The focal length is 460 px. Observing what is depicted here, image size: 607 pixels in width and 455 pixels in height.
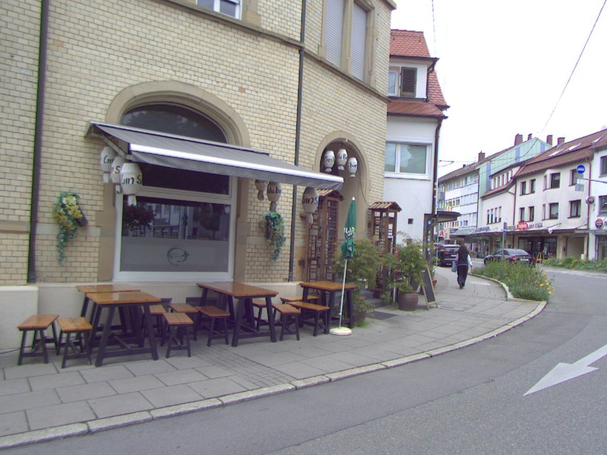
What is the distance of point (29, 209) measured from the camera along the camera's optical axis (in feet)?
21.5

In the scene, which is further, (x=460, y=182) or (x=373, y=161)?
(x=460, y=182)

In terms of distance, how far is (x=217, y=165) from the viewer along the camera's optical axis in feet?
18.1

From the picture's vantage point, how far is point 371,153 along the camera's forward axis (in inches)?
467

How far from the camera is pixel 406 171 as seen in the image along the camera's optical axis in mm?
14882

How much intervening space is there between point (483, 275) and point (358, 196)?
13.1 metres

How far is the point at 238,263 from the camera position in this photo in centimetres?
854

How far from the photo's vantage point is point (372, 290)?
11.8m

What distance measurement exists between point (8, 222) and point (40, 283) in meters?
0.99

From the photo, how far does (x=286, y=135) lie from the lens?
9126 mm

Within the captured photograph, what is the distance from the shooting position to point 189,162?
531cm

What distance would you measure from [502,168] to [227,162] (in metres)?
56.1

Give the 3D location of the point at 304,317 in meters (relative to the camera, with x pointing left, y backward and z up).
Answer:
(-0.03, -8.87, -1.70)

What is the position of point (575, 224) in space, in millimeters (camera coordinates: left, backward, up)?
(-24365, -40880, 246)

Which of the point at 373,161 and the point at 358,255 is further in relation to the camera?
the point at 373,161

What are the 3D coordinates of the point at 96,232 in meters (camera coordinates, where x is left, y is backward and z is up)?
(3.24, -7.15, -0.07)

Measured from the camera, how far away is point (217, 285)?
326 inches

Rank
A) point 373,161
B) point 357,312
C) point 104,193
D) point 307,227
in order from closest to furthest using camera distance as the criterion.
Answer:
point 104,193 < point 357,312 < point 307,227 < point 373,161

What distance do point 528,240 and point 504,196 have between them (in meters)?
6.25

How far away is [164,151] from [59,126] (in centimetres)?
279

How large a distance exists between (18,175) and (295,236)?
4.99 metres

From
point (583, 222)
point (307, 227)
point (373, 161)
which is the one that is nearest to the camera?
point (307, 227)
